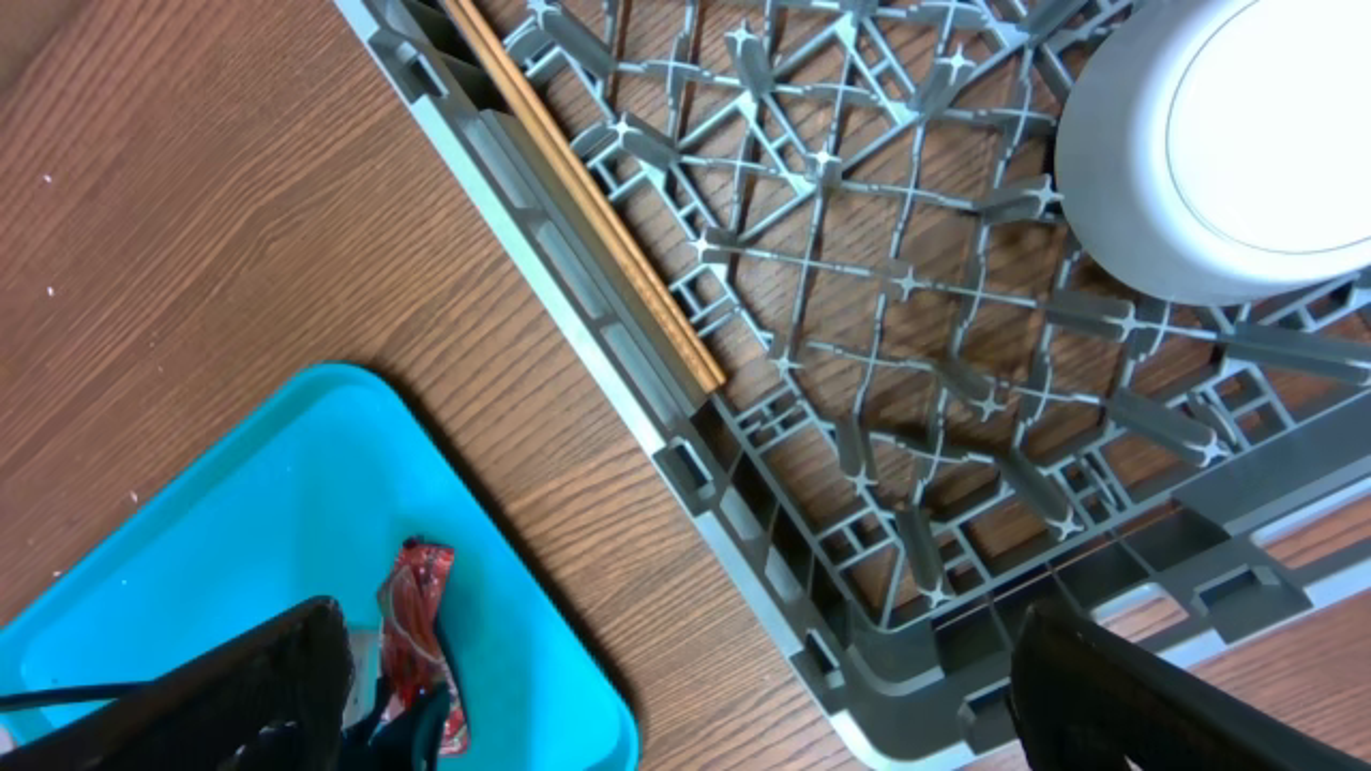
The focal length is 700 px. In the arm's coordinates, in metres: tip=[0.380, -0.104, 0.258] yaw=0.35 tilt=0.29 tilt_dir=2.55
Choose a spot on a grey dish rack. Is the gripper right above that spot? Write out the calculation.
Grey dish rack: pixel (896, 656)
Spot straight below the gripper: (773, 354)
Error right in the image ≈ 0.064 m
Error up in the image ≈ -0.134 m
Image right, in the arm's axes = (cos(yaw), sin(yaw)) = (cos(0.35), sin(0.35)) = (0.939, 0.343)
Image up, in the arm's axes = (-sin(yaw), cos(yaw)) = (-0.343, 0.939)
Move = error right × image right + error up × image up = 0.064 × (0.939, 0.343) + (-0.134) × (-0.343, 0.939) = (0.106, -0.104) m
New position = tip + move = (0.380, -0.104) + (0.106, -0.104) = (0.486, -0.208) m
Length of the move = √(0.106² + (-0.104)²) = 0.148 m
Lined up (within 0.02 m)? 0.148 ≥ 0.02, so no
